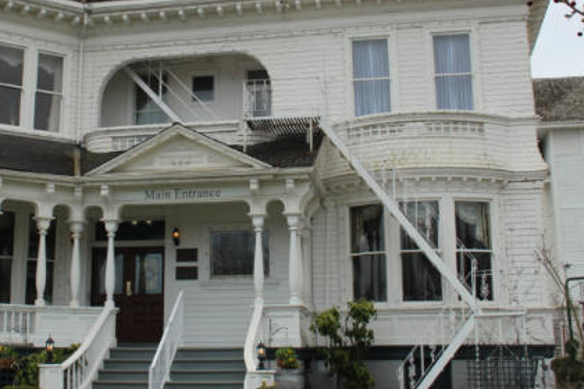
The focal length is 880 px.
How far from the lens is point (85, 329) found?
19159 mm

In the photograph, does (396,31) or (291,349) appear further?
(396,31)

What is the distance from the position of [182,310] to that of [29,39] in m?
7.98

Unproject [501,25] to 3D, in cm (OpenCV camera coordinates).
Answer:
(493, -401, 2110)

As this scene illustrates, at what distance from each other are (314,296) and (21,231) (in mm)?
7173

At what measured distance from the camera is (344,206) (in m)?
20.9

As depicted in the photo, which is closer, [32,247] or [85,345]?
[85,345]

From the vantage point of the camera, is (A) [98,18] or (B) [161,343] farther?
(A) [98,18]

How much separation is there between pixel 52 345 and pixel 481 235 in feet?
32.0

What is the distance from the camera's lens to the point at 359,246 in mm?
20706

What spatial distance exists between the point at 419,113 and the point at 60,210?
8.88 metres

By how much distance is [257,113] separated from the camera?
71.9 feet

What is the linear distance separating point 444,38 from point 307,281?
6.72 meters

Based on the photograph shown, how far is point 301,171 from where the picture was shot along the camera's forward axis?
1848 cm

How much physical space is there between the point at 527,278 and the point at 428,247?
295 centimetres

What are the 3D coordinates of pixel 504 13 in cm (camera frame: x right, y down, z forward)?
(500, -431, 2110)

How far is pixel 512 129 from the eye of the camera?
20824mm

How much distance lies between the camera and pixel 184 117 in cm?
2268

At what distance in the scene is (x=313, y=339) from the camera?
63.9ft

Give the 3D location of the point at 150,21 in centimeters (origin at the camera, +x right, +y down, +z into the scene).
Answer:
(-362, -445, 2214)

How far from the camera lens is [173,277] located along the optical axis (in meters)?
20.8
